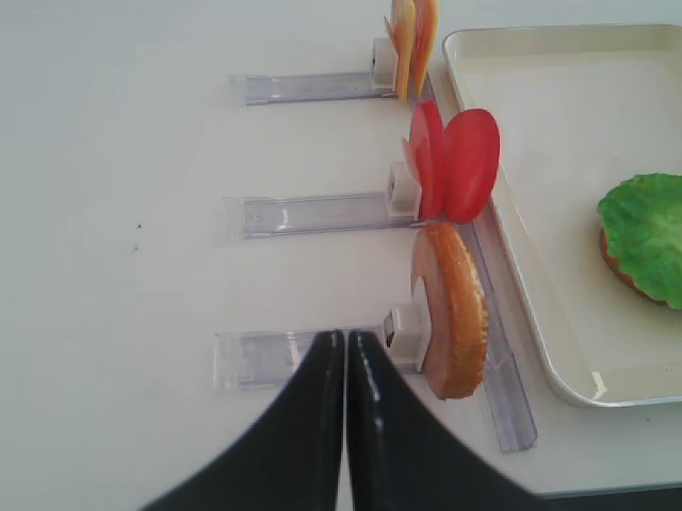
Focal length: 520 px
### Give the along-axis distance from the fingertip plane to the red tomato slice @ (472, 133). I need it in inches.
about 9.4 in

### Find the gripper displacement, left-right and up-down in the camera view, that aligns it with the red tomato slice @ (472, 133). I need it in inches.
right by 3.4 in, up by 0.2 in

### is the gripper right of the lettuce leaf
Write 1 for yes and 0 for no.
0

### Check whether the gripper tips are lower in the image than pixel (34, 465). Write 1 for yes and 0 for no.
0

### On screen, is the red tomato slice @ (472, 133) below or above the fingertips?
above

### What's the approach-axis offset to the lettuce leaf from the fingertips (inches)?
about 9.8 in

